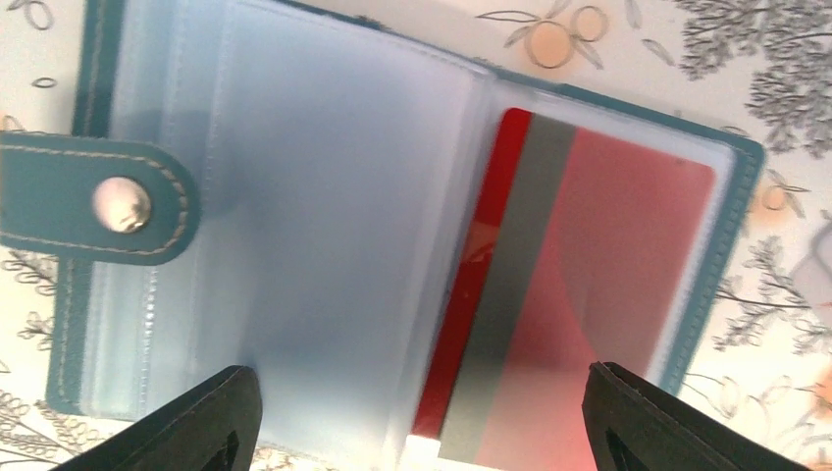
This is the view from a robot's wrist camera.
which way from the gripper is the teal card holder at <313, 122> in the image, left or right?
left
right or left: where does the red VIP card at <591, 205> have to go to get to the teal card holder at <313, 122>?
left
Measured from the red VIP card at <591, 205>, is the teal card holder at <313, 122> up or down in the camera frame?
up
